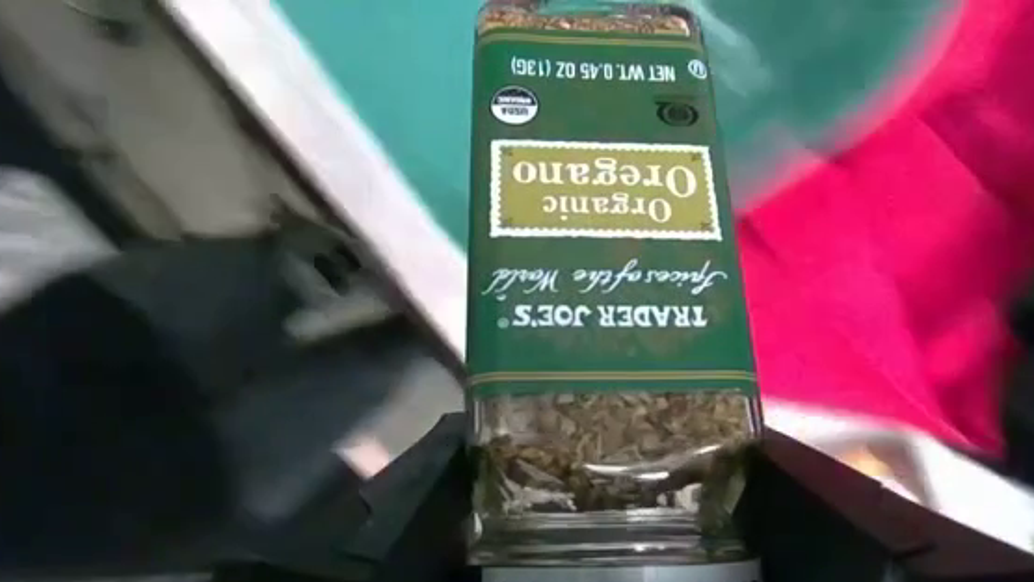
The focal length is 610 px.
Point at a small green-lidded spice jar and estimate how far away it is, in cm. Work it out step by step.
Location: (614, 400)
Endpoints: (469, 333), (748, 333)
Span in pixels = 748 - 469 = 279 px
True span ≈ 4.0 cm
Distance = focal length · true span / span in pixels = 610 · 4.0 / 279 = 8.7 cm
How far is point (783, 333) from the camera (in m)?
0.293
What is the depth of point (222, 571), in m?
0.036
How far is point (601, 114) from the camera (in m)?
0.099
